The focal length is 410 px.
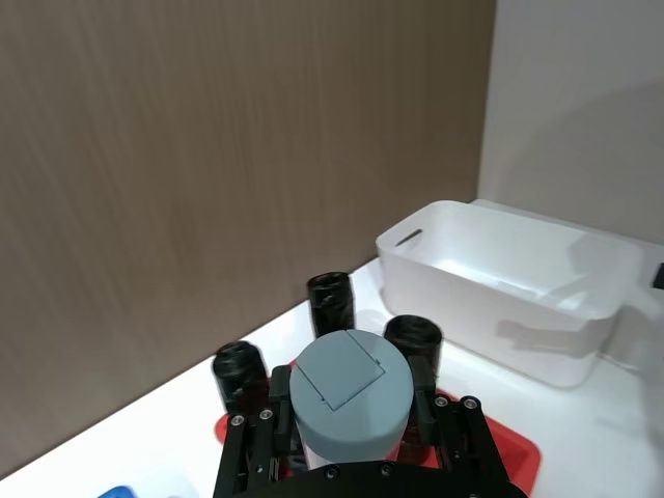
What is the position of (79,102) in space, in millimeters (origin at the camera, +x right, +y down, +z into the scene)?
(-233, -129, 371)

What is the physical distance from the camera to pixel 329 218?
63.2cm

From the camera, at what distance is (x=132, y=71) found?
392mm

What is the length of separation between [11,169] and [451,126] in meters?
0.68

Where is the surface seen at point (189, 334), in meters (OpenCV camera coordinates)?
(-0.184, 0.116, 0.518)

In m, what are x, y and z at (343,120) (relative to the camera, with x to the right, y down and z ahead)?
(0.015, -0.177, 0.592)

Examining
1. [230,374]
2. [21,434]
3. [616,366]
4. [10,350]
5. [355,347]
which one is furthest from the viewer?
[616,366]

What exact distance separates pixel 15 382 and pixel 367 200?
1.669ft

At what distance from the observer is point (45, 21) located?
0.34m

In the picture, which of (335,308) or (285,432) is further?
(335,308)

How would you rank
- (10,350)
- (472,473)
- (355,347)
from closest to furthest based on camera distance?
(472,473), (355,347), (10,350)

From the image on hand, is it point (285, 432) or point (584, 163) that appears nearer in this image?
point (285, 432)

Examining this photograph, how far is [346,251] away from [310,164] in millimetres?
174

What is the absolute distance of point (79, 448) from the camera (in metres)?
0.44

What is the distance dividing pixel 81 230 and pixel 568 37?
79.6cm

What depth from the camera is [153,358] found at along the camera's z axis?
0.49m

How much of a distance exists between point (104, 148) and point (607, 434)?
1.899 ft

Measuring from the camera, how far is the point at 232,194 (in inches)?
19.87

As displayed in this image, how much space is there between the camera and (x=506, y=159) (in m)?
0.85

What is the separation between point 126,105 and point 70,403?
0.32 meters

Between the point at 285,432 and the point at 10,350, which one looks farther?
the point at 10,350

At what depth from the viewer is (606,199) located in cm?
74.6

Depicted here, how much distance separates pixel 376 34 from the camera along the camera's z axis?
58.4cm
